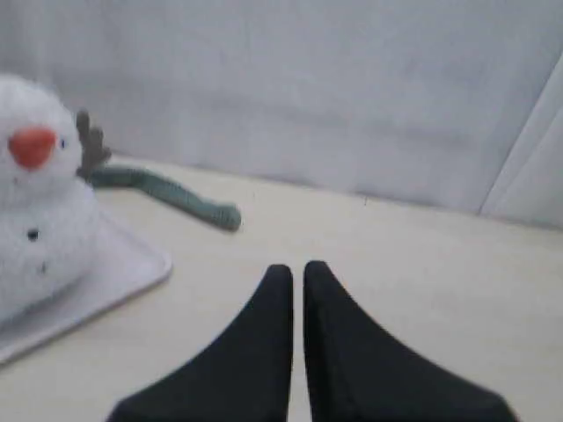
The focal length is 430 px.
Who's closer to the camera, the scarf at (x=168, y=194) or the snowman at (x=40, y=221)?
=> snowman
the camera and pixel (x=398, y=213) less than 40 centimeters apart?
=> Nope.
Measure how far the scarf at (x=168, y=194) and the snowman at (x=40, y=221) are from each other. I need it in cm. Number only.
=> 27.6
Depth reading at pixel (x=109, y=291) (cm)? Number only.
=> 42.7
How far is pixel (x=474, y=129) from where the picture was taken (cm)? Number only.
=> 69.0
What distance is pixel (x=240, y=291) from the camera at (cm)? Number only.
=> 46.2
